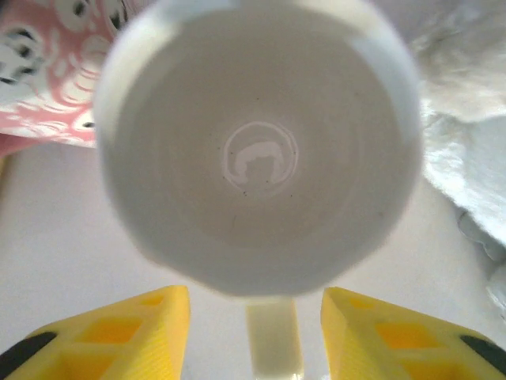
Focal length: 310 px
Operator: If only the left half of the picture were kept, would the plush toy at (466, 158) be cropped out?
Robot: Yes
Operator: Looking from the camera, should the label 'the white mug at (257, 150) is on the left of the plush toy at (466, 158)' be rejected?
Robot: No
